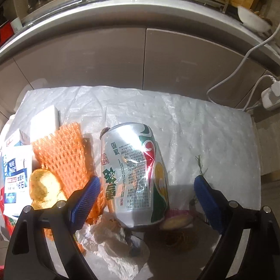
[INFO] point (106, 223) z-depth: 4.7 inches
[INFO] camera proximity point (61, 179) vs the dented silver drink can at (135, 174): the dented silver drink can at (135, 174)
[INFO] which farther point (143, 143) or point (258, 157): point (258, 157)
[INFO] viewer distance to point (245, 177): 6.9 inches
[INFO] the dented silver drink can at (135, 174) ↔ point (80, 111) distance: 6.6 inches
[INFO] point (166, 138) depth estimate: 7.9 inches
